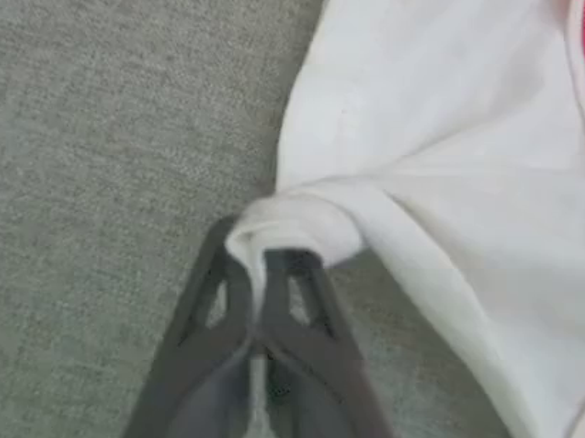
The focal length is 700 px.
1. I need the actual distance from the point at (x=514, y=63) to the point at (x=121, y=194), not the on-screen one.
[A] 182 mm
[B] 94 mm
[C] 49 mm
B
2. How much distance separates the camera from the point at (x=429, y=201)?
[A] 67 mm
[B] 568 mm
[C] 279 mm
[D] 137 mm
D
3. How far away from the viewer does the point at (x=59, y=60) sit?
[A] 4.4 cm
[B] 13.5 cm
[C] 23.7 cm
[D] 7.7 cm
B
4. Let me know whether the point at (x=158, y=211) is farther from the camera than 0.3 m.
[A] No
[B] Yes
A
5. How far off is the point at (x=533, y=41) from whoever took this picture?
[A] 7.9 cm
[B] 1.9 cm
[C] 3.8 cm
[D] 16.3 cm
D
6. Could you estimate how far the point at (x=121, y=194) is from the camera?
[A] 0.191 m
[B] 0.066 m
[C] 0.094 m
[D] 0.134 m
D
